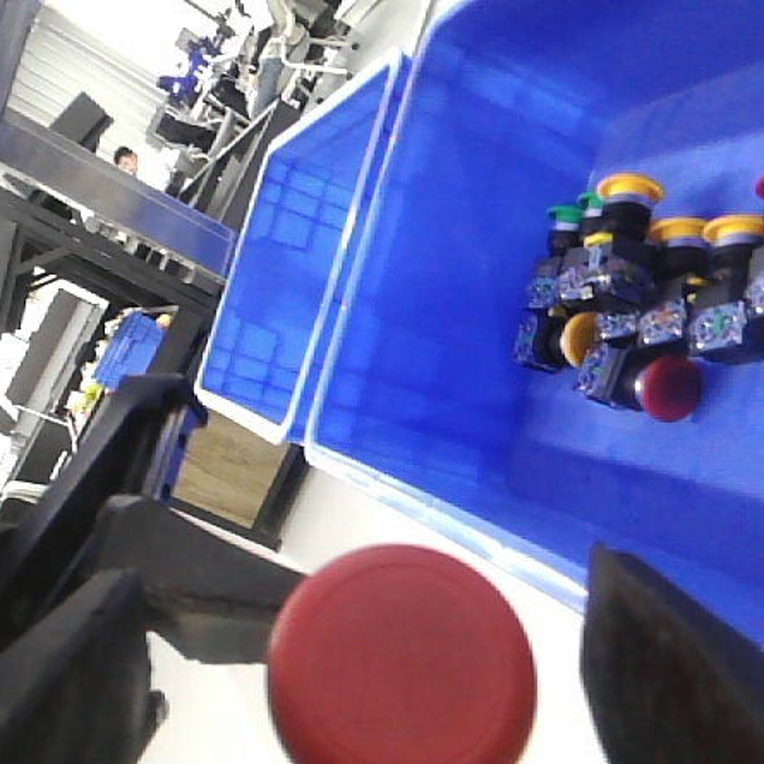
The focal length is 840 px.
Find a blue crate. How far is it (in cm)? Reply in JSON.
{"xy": [301, 239], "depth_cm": 103.7}
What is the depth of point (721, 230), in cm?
47.0
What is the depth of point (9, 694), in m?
0.082
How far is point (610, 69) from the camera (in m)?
0.577
